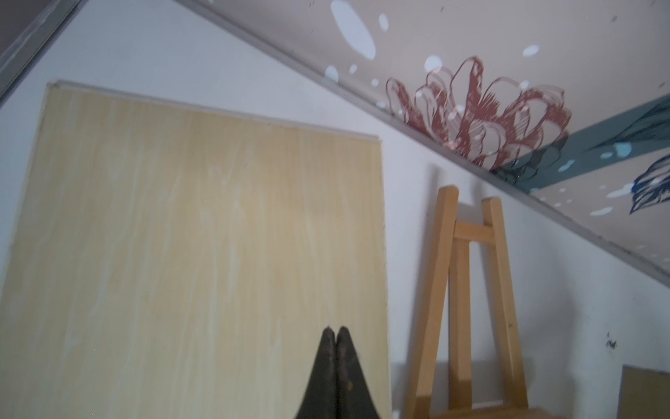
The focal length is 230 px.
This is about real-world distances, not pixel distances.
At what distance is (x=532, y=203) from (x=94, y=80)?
22.68 inches

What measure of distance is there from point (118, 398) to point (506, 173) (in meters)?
0.503

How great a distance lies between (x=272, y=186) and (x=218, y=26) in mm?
173

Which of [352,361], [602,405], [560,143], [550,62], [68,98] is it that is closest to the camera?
[352,361]

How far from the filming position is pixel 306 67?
0.945 feet

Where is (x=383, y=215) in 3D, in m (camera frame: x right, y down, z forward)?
(0.058, 0.012, 0.273)

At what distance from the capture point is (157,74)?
21.9cm

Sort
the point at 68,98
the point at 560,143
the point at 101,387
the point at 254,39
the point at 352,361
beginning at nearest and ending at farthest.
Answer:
1. the point at 352,361
2. the point at 101,387
3. the point at 68,98
4. the point at 254,39
5. the point at 560,143

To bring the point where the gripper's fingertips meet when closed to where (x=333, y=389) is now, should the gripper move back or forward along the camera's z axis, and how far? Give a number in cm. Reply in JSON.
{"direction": "back", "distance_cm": 2.8}

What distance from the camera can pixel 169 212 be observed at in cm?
20.1

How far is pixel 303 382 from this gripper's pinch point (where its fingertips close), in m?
0.153

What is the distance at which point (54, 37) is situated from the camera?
0.199m

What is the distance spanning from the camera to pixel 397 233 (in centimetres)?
27.7

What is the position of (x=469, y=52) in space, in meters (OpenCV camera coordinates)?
(0.135, -0.142, 0.233)

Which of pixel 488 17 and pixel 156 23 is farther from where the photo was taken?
pixel 156 23

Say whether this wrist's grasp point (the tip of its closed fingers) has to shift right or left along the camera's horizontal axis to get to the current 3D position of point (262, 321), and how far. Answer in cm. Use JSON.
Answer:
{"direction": "left", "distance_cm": 6.3}

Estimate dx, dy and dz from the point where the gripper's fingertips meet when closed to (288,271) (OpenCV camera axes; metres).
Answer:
(-0.043, 0.009, 0.128)

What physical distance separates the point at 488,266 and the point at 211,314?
1.086 feet

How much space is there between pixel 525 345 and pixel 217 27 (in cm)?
51.9

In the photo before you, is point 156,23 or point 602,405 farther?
point 602,405

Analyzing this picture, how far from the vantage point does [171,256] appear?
19.5 centimetres

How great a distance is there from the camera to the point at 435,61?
9.89 inches

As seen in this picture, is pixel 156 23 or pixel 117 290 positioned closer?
pixel 117 290

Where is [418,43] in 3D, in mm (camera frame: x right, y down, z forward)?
(86, -153, 239)

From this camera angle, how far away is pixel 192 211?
207 millimetres

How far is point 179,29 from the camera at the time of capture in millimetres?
233

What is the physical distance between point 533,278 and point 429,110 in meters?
0.271
